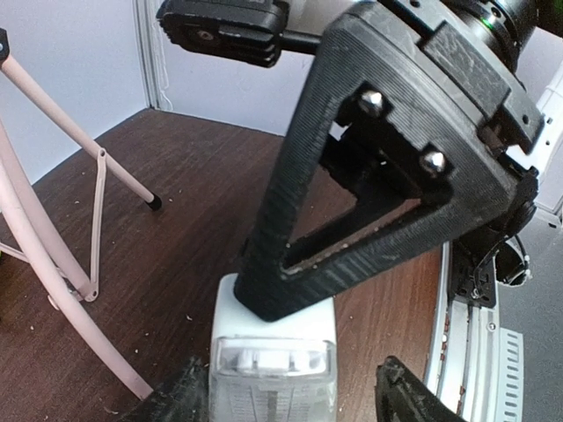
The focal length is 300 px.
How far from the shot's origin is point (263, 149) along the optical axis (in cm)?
52.8

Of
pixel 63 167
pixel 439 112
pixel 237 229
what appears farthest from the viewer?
pixel 63 167

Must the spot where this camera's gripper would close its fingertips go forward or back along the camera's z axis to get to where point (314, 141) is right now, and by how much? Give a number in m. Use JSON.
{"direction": "back", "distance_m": 0.025}

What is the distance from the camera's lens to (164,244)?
0.35 metres

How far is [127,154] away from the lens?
50.3 centimetres

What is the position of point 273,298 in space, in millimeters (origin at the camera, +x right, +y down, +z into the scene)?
(-4, 22, 81)

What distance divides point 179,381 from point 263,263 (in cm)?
4.4

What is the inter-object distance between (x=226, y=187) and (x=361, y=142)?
0.34 meters

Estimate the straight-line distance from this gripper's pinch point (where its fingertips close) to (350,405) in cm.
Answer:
18.9

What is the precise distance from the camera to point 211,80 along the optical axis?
0.62 m

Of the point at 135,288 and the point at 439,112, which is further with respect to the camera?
the point at 135,288

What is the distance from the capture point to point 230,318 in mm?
85

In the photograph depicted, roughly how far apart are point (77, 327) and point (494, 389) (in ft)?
1.24

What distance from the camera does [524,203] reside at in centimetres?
25.4

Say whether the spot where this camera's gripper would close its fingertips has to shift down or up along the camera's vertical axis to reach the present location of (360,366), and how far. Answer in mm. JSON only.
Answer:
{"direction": "down", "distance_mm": 90}

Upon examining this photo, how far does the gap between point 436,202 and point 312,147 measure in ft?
0.12

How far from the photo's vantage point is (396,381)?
0.251ft

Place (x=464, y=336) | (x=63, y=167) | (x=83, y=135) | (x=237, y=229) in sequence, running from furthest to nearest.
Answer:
(x=63, y=167)
(x=237, y=229)
(x=464, y=336)
(x=83, y=135)

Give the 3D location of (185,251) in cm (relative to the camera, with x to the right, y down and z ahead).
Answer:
(-12.8, 3.9, 34.9)

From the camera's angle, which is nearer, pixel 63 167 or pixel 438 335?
pixel 438 335

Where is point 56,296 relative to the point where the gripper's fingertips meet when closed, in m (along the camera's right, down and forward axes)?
(-0.138, -0.008, 0.041)

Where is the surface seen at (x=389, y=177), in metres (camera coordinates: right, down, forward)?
(0.047, -0.020, 0.133)

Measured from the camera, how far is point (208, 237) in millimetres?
368

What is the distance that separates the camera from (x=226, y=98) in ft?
2.11

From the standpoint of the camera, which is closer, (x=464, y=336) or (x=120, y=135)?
(x=464, y=336)

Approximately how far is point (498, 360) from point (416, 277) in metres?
0.15

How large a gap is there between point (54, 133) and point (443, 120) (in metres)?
0.68
